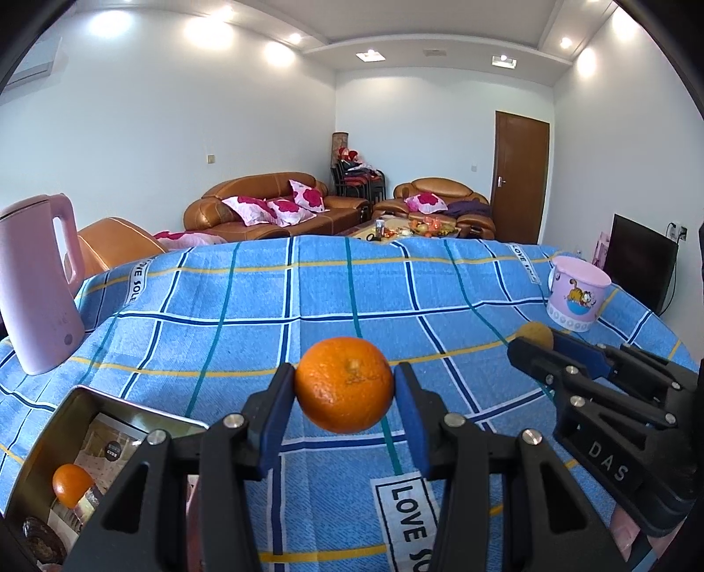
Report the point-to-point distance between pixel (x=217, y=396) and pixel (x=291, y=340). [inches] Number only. 3.7
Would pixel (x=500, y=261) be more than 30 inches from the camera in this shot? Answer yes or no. no
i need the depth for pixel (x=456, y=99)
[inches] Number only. 114.9
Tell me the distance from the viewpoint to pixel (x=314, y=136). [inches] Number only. 135.3
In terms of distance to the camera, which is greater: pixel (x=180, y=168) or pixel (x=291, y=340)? pixel (x=180, y=168)
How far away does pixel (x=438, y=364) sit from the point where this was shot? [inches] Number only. 9.3
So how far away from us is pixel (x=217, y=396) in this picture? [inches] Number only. 7.7
